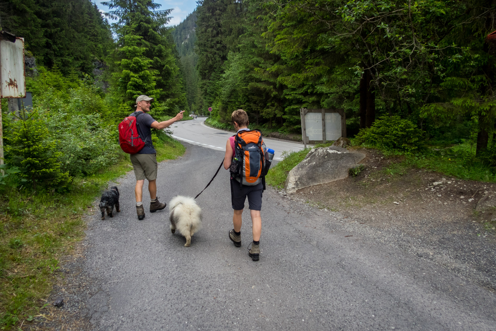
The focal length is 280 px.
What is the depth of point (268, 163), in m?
3.807
